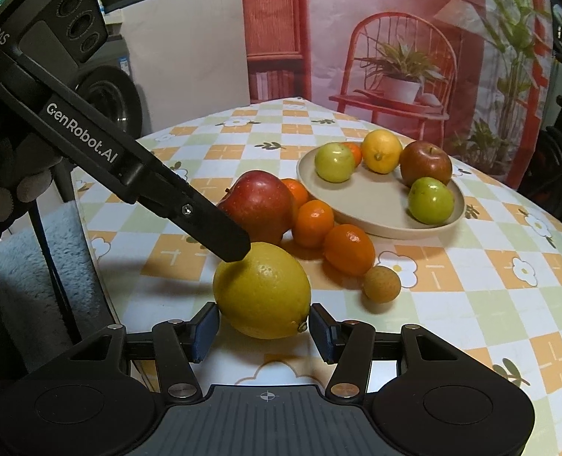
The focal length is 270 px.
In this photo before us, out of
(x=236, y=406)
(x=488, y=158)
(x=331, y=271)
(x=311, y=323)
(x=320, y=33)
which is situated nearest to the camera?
(x=236, y=406)

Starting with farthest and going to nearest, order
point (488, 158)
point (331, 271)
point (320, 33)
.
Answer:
point (488, 158) > point (320, 33) > point (331, 271)

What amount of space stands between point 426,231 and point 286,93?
81.2 cm

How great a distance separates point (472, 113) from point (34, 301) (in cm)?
126.6

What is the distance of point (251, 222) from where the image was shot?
7.69 inches

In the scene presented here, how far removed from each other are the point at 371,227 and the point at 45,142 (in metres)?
0.236

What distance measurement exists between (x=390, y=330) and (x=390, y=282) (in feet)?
0.110

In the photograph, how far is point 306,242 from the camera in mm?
223

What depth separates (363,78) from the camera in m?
0.812

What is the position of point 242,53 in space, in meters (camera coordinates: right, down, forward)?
(-0.155, -0.774, 1.040)

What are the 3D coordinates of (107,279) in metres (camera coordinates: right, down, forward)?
(-0.151, 0.044, 0.205)

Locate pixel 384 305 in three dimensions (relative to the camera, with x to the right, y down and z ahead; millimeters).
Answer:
(77, 56, 188)

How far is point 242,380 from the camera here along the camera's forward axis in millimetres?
145

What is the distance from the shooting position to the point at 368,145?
1.038ft

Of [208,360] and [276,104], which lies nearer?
[208,360]

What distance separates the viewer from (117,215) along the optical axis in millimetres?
280

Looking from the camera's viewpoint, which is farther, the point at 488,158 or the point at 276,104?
the point at 488,158

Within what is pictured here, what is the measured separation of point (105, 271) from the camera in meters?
0.212

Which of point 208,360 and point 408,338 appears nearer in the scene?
point 408,338

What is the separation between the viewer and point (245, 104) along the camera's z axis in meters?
1.192

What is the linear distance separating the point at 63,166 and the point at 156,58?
0.673 meters

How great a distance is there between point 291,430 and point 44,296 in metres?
0.270

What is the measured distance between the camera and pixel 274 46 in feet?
2.516
